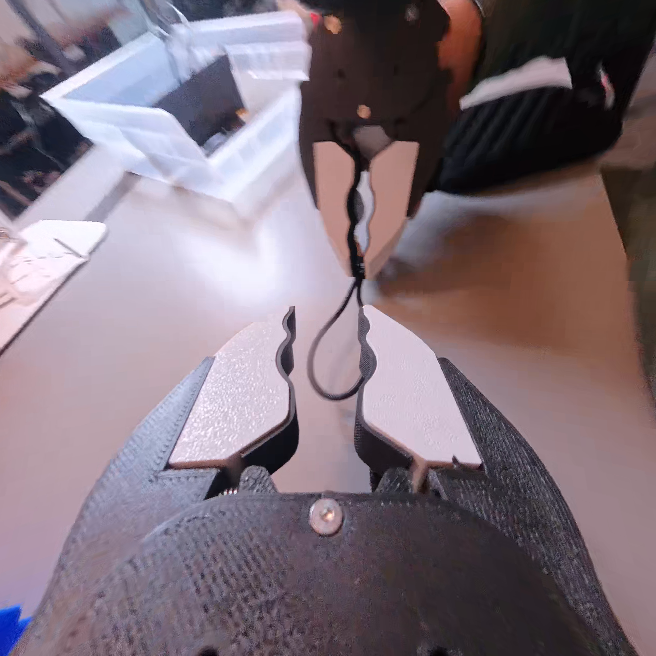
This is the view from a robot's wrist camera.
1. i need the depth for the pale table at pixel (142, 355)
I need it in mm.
247 mm
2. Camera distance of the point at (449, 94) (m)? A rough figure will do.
0.17 m
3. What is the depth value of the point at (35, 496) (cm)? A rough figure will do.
20 cm
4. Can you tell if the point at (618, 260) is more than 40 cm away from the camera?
No
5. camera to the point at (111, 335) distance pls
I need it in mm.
268 mm
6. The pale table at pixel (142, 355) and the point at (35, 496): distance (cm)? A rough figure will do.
12 cm
